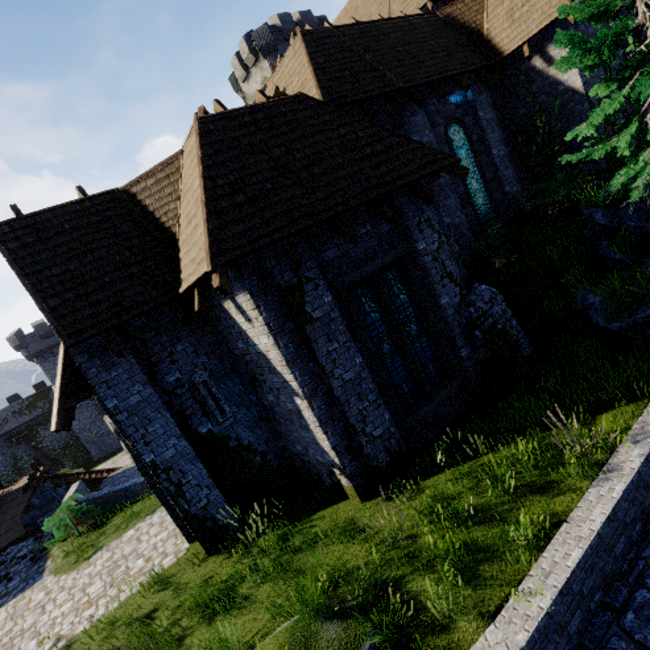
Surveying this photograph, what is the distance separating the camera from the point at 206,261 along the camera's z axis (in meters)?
7.67

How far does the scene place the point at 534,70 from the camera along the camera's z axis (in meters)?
16.3

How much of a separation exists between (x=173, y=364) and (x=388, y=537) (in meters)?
6.38

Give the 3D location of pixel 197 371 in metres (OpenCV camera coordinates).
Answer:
(-3.13, 1.20, 10.69)

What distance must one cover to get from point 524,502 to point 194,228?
27.0ft

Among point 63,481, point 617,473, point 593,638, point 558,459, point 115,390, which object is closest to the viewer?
point 593,638

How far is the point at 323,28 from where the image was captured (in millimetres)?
15518

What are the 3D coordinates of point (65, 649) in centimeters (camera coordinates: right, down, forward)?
(-593, 747, 957)

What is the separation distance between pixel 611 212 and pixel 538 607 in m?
10.4

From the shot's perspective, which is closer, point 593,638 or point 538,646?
point 538,646

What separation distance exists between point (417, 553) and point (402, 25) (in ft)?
60.7

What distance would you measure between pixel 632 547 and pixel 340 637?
484cm

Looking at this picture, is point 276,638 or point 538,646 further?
point 276,638

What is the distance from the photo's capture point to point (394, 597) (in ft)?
20.0

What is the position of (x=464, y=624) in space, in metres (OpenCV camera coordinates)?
(1.99, 4.26, 5.52)

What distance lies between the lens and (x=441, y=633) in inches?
221

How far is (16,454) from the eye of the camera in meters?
50.9

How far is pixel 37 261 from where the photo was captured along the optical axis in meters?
10.2

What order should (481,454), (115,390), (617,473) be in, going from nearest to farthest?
(617,473)
(481,454)
(115,390)

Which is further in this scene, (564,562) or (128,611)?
(128,611)

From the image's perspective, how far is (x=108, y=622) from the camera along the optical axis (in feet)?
31.7

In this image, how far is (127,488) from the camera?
677 inches

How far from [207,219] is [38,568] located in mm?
15015
